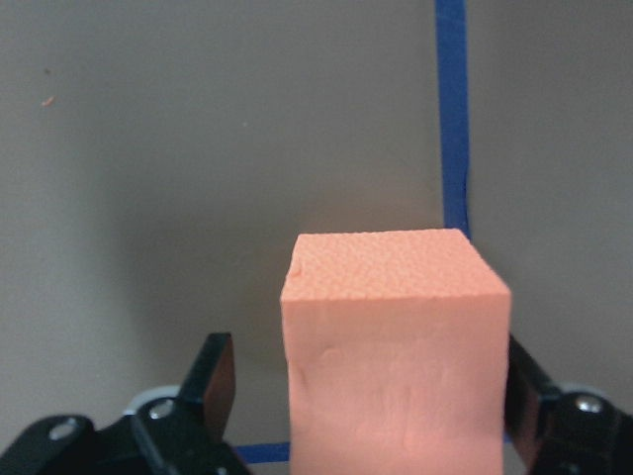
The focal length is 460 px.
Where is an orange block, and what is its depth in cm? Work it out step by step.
Location: (397, 317)
Edges: (286, 352), (506, 352)
Apparent size = 506 - 286 = 220 px
Actual size ≈ 5.8 cm
Distance from the camera = focal length · actual size / apparent size = 460 · 5.8 / 220 = 12.1 cm
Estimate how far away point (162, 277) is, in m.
0.175
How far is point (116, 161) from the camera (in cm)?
16.6
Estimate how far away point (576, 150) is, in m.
0.163
